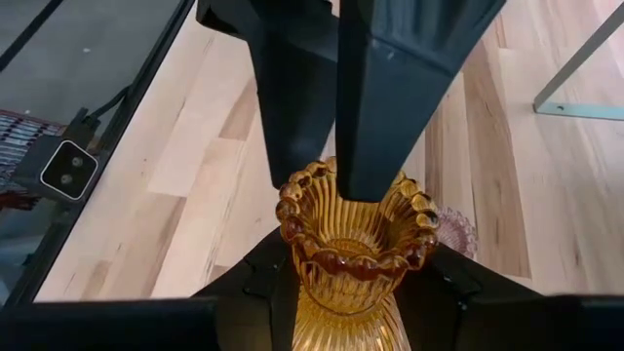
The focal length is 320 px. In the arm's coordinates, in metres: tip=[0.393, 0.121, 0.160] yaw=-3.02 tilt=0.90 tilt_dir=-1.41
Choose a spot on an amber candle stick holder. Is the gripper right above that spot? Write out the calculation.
Amber candle stick holder: at (358, 242)
Spot straight below the gripper: (348, 232)
Gap right in the image ~ 0.003 m
Gap up in the image ~ -0.006 m
Image right, in the arm's axes = (cos(yaw), sin(yaw)) = (cos(-3.02), sin(-3.02)) = (-0.993, -0.121)
Image up, in the arm's axes = (-sin(yaw), cos(yaw)) = (0.121, -0.993)
Move = gap right * image right + gap up * image up = 0.003 * (-0.993, -0.121) + (-0.006) * (0.121, -0.993) = (-0.004, 0.006) m
New position = tip + move = (0.393, 0.121) + (-0.004, 0.006) = (0.389, 0.127) m
Length of the move = sqrt((-0.004)**2 + 0.006**2) = 0.007 m
Lined up (within 0.02 m)? 0.007 < 0.02, so yes
